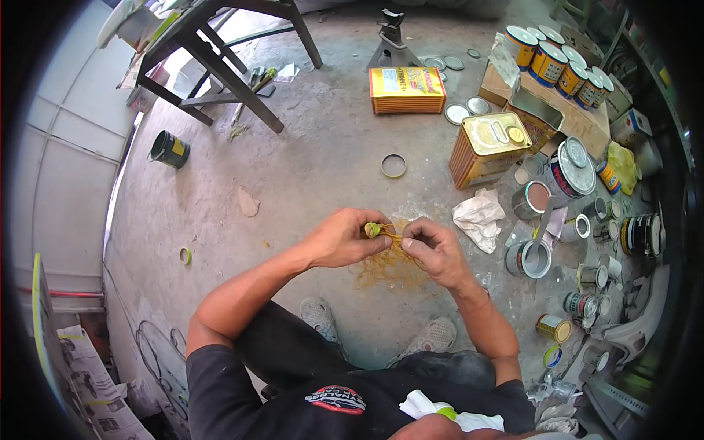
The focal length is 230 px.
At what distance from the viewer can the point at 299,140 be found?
0.81 m

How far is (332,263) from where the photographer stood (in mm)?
280

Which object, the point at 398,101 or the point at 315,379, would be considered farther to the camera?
the point at 398,101

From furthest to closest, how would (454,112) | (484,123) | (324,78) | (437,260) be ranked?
(324,78) > (454,112) > (484,123) > (437,260)

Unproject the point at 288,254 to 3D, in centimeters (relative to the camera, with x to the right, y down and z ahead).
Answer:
(-9.0, 3.8, 28.3)

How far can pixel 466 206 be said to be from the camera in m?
0.59

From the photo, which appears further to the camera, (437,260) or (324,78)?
(324,78)

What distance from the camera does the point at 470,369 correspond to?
236 mm

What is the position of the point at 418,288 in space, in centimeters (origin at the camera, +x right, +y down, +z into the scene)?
(18.5, 19.1, 64.1)

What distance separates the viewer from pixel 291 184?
79.1 centimetres

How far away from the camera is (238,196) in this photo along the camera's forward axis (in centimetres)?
84.0

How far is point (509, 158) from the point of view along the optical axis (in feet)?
1.48

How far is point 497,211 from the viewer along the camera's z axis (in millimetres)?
573

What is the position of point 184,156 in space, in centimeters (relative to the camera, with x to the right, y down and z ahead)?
(-99.6, -39.6, 97.0)

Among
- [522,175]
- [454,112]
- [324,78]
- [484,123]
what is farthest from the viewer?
[324,78]

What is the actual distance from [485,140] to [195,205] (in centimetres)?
121.0

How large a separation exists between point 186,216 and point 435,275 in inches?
46.58

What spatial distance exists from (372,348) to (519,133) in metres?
0.74

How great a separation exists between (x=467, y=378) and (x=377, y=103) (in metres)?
0.76

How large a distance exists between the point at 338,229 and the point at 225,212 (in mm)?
786

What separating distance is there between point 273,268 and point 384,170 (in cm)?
53.9

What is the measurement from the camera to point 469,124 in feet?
1.44
